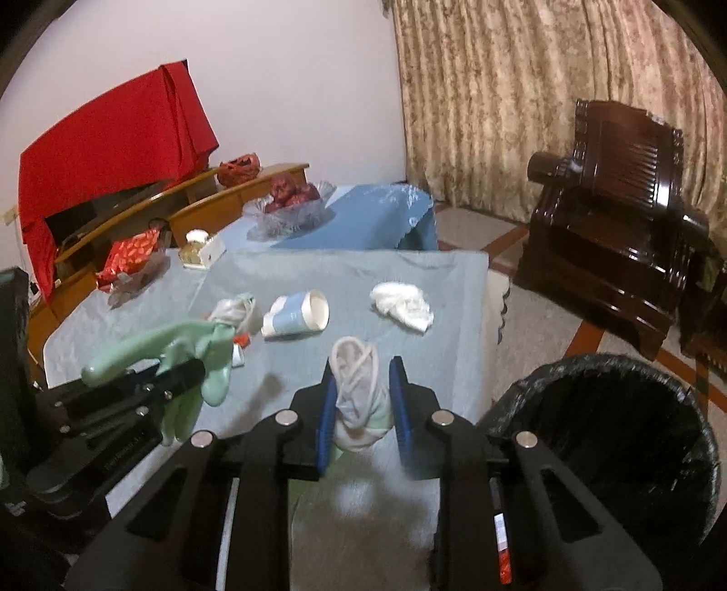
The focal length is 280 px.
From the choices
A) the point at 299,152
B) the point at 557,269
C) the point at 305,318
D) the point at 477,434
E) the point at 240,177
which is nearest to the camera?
the point at 477,434

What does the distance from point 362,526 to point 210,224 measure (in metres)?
1.403

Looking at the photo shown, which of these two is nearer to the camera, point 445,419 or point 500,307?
point 445,419

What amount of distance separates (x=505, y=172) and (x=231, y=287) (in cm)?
196.4

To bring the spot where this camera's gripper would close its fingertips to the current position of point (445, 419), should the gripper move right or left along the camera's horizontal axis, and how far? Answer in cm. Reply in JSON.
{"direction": "right", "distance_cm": 2.4}

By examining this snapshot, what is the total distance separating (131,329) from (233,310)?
48.2 centimetres

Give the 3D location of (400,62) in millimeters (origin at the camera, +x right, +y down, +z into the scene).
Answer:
(313, -2066, 1789)

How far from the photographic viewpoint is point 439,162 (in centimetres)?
208.0

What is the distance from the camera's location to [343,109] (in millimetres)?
1773

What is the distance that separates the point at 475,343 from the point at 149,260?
0.769 meters

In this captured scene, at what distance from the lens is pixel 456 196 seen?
83.48 inches

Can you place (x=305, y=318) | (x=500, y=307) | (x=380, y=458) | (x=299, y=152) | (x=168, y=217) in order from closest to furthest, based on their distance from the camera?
1. (x=380, y=458)
2. (x=305, y=318)
3. (x=500, y=307)
4. (x=168, y=217)
5. (x=299, y=152)

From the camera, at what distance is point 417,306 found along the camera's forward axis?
339 mm

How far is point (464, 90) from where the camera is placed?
155.2 centimetres

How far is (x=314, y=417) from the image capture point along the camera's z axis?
85 mm

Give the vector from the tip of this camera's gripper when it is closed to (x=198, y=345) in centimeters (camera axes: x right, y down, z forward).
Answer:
(-12.4, -0.1, 4.9)

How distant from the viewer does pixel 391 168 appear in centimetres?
229.1

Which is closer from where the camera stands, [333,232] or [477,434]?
[477,434]

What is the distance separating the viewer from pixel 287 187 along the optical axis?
657 millimetres

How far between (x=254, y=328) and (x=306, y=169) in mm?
1918

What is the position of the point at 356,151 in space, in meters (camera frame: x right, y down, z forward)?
(-0.065, -1.173, 2.014)

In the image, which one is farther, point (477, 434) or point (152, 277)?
point (152, 277)

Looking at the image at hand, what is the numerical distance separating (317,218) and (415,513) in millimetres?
682

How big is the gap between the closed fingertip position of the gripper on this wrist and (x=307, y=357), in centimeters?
22.1

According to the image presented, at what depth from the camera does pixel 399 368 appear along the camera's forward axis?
116 millimetres

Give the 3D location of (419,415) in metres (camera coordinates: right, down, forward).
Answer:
(0.018, 0.039, 0.086)

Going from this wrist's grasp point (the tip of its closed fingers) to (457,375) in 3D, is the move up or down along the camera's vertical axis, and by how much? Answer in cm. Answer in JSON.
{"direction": "down", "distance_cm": 3.9}
